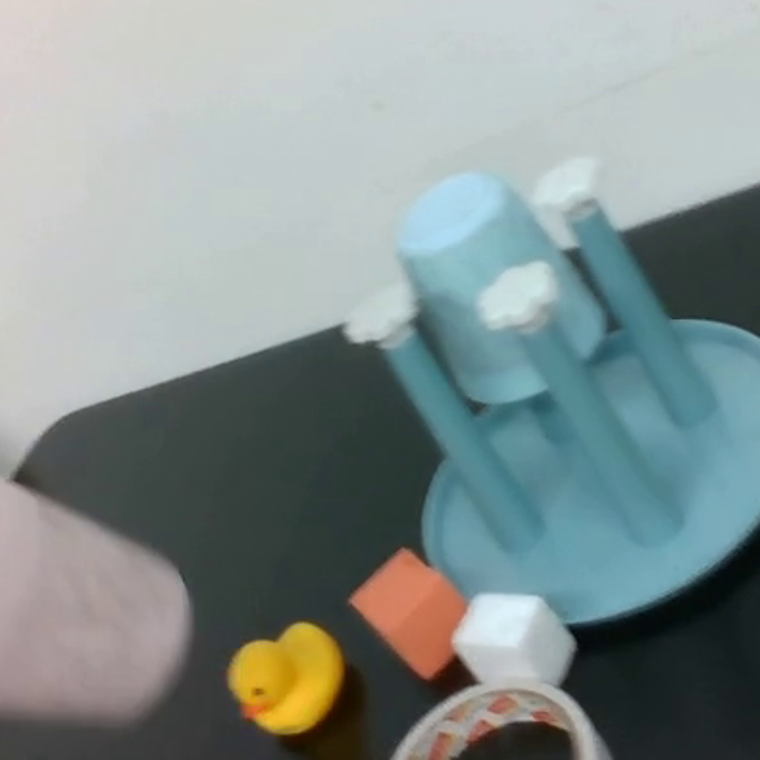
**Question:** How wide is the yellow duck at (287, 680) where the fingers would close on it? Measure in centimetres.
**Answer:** About 4.0 centimetres across.

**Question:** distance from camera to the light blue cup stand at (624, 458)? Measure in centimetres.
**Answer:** 40.5 centimetres.

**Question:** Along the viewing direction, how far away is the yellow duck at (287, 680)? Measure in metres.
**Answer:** Depth: 0.446 metres.

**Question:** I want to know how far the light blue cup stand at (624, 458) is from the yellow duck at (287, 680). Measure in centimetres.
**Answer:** That's roughly 15.6 centimetres.

